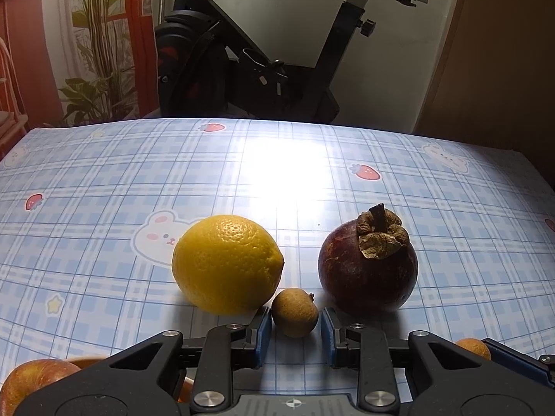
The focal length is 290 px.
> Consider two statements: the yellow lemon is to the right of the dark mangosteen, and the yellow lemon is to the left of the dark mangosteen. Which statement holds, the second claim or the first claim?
the second claim
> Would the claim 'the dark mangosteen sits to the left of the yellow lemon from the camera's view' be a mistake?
yes
